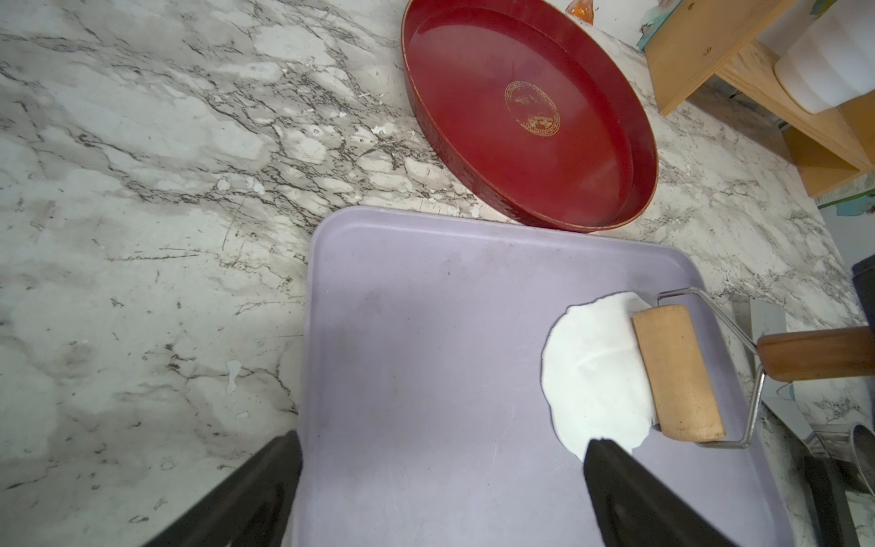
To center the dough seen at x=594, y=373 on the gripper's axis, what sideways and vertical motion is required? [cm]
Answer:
right: 12.2, down: 8.6
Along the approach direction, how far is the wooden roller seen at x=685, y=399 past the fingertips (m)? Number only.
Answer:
0.109
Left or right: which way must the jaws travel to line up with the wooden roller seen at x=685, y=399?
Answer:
right
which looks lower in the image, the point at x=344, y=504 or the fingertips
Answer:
the point at x=344, y=504
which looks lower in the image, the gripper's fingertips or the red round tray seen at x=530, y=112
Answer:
the gripper's fingertips
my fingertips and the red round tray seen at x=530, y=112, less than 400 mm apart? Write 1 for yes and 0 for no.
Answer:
1
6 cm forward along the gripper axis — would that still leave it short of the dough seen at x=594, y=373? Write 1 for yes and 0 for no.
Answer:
1
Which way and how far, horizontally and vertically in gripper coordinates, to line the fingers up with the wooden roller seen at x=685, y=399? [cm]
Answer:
right: 18.8, down: 9.6
